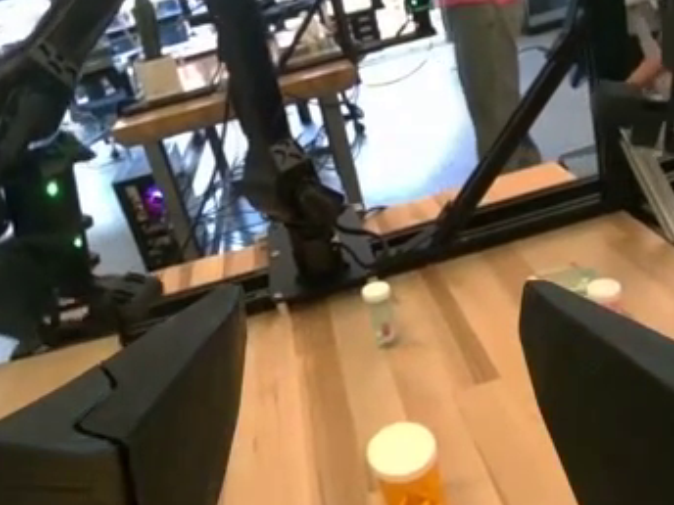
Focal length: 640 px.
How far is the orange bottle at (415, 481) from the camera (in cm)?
40.9
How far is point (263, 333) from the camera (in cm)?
70.0
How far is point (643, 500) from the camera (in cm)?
7.2
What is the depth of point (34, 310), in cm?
50.8
